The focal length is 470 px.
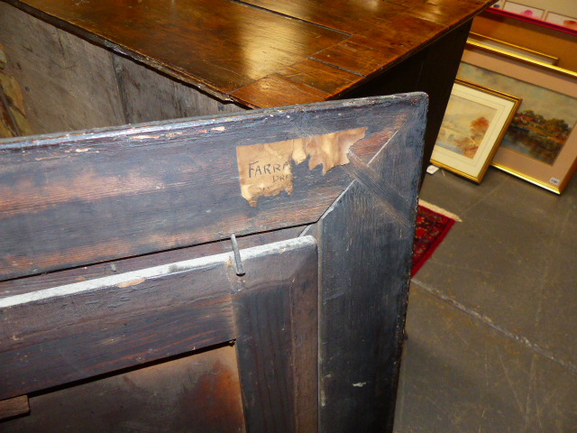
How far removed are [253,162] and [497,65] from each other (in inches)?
88.7

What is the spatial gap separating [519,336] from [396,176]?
1.45 meters

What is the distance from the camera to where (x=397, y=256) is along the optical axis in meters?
0.69

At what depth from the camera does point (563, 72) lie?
2.24 meters

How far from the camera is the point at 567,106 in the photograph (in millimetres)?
2285

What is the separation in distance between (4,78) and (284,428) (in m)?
1.15

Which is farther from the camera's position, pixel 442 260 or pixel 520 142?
pixel 520 142

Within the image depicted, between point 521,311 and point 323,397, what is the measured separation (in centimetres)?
140

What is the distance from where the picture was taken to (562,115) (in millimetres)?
2312

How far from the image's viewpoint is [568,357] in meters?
1.70

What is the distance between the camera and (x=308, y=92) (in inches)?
31.6

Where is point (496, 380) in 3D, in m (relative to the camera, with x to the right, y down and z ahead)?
(0.72, 0.57, 1.64)

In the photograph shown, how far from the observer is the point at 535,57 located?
7.96 ft

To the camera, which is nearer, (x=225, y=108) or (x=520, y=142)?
(x=225, y=108)

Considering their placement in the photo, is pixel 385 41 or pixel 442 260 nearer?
pixel 385 41

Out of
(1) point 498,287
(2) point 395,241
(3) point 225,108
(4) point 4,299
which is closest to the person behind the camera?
(4) point 4,299

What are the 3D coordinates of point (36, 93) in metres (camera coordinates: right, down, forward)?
(-0.65, -0.32, 1.22)

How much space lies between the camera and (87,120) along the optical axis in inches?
46.1

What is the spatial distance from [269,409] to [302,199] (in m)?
0.34

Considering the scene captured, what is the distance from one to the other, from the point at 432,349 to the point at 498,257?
60 cm

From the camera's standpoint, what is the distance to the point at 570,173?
241 cm

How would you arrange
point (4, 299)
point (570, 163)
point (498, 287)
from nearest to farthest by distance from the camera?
point (4, 299)
point (498, 287)
point (570, 163)

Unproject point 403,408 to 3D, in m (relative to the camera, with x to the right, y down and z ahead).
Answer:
(0.38, 0.64, 1.58)
